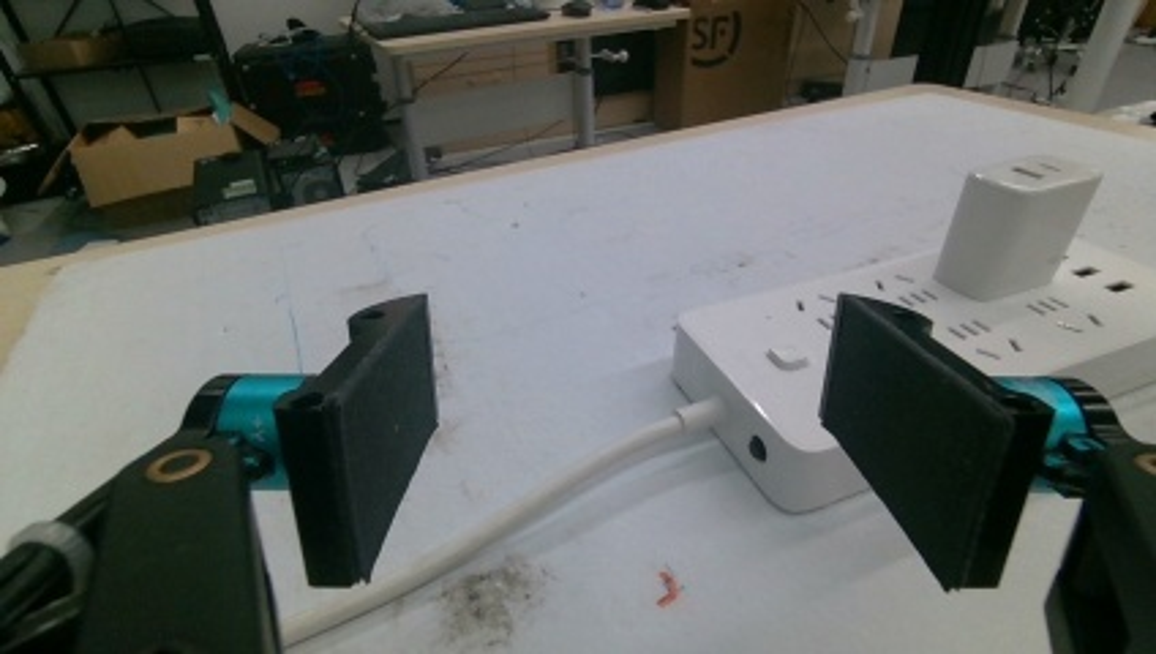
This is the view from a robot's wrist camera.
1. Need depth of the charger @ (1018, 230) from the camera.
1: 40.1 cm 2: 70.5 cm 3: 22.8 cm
3
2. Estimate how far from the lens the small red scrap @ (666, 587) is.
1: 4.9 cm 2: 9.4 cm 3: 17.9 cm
3
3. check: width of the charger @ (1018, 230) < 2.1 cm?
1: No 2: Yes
1
